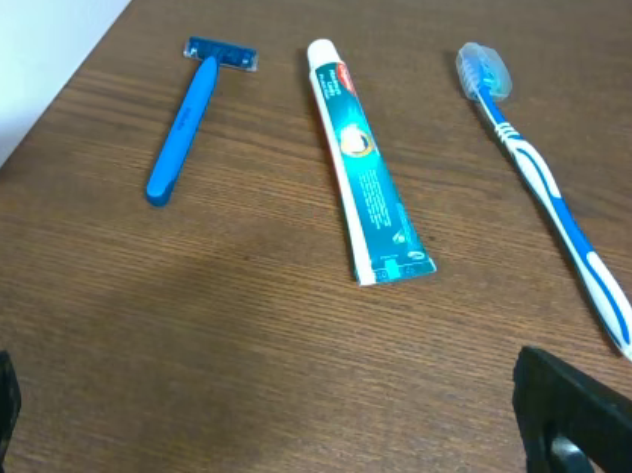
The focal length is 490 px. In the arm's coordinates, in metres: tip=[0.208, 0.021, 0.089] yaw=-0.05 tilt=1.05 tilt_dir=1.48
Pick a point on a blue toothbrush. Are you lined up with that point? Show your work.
Blue toothbrush: at (482, 73)
Where the gripper would land, going straight down: (236, 456)
Error right in the picture: about 0.136 m
Error up in the picture: about 0.199 m
Picture right, in the arm's axes = (cos(yaw), sin(yaw)) = (cos(-0.05), sin(-0.05)) = (0.999, -0.050)
Picture up, in the arm's axes = (-sin(yaw), cos(yaw)) = (0.050, 0.999)
Move = error right * picture right + error up * picture up = 0.136 * (0.999, -0.050) + 0.199 * (0.050, 0.999) = (0.146, 0.192) m
Goal = tip + move = (0.208, 0.021) + (0.146, 0.192) = (0.354, 0.213) m
Distance to move = sqrt(0.146^2 + 0.192^2) = 0.241 m
Lined up (within 0.02 m)? 0.241 >= 0.02, so no
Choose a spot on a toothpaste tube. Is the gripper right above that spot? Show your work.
Toothpaste tube: at (391, 259)
Where the gripper would land, going straight down: (236, 456)
Error right in the picture: about 0.065 m
Error up in the picture: about 0.077 m
Picture right, in the arm's axes = (cos(yaw), sin(yaw)) = (cos(-0.05), sin(-0.05)) = (0.999, -0.050)
Picture up, in the arm's axes = (-sin(yaw), cos(yaw)) = (0.050, 0.999)
Move = error right * picture right + error up * picture up = 0.065 * (0.999, -0.050) + 0.077 * (0.050, 0.999) = (0.069, 0.074) m
Goal = tip + move = (0.208, 0.021) + (0.069, 0.074) = (0.277, 0.095) m
Distance to move = sqrt(0.069^2 + 0.074^2) = 0.101 m
Lined up (within 0.02 m)? 0.101 >= 0.02, so no
